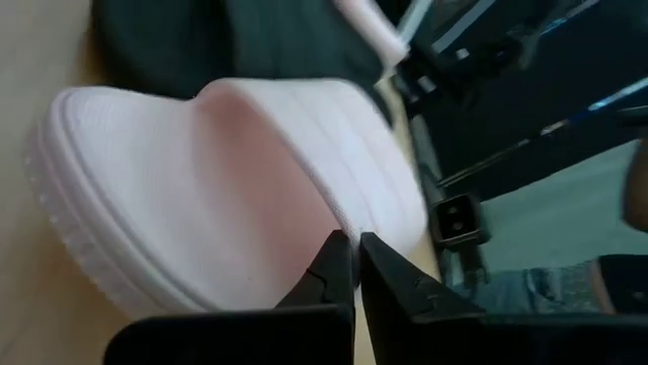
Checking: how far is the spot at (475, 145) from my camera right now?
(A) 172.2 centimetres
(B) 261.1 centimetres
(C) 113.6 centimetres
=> (B)
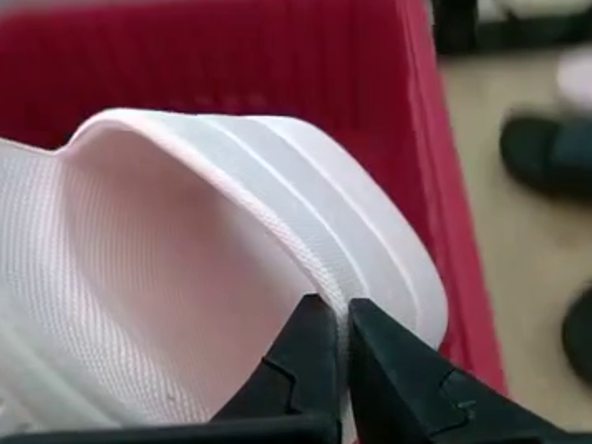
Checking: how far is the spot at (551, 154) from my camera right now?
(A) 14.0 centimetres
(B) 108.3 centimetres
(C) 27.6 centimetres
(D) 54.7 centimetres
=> (D)
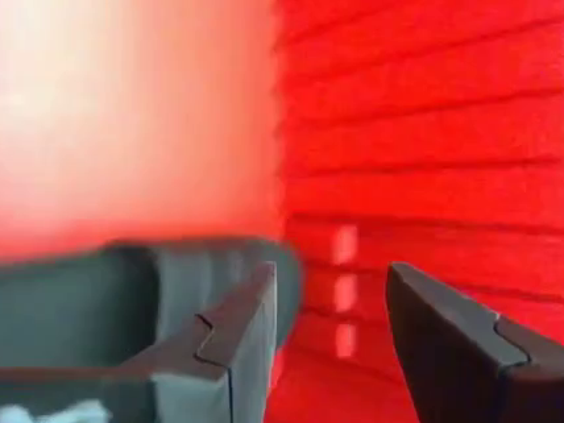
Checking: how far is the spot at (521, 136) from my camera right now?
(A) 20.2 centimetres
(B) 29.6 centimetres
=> (A)
